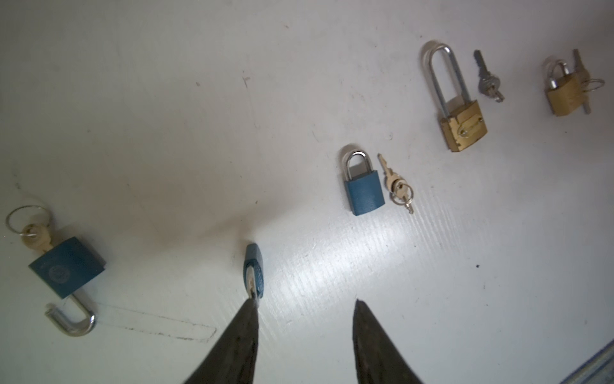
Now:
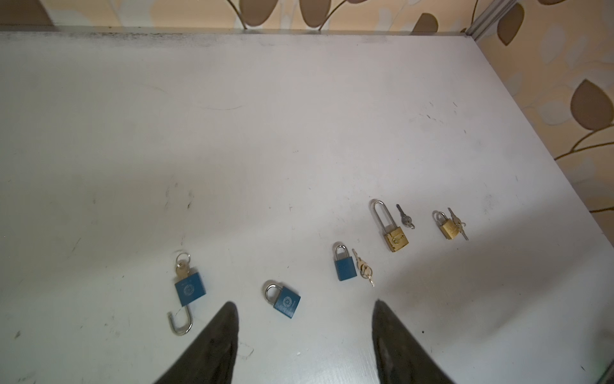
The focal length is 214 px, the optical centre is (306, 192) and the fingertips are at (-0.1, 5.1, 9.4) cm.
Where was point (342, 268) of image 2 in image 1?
[358, 194]
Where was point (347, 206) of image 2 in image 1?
[372, 65]
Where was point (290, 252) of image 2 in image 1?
[259, 174]
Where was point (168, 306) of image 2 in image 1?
[42, 297]
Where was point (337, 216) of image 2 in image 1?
[351, 90]
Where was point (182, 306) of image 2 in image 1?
[62, 296]
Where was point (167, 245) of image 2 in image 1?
out of view
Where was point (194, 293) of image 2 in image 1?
[75, 276]
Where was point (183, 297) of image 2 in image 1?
[55, 285]
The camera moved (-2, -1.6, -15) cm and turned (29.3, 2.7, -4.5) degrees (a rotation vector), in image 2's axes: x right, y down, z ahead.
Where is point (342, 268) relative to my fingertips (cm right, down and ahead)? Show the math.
Same point in image 1: (358, 194)
Lens distortion: small, but non-square pixels can throw off triangulation
Depth by eye ≈ 28.0 cm
Right of the camera ≈ 4.7 cm
Down from the camera ≈ 9.4 cm
From the fingertips = (right, down, depth) - fingertips = (4.7, 9.4, 28.0) - (-0.1, 5.1, 9.4) = (4.8, 4.3, 18.6) cm
If I closed now, would that point be between the fingertips? no
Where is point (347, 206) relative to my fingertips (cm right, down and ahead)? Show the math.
Same point in image 1: (372, 65)
Lens distortion: small, but non-square pixels can throw off triangulation
Depth by eye ≈ 32.3 cm
Right of the camera = (x - centre x) * depth / focal length = (347 - 306) * 32.3 / 214 = 6.2 cm
Down from the camera = (y - centre y) * depth / focal length = (206 - 192) * 32.3 / 214 = 2.1 cm
From the fingertips = (right, down, depth) - fingertips = (6.2, 2.1, 32.3) - (-0.1, 5.1, 9.4) = (6.3, -3.0, 22.9) cm
If I closed now, would that point be between the fingertips? no
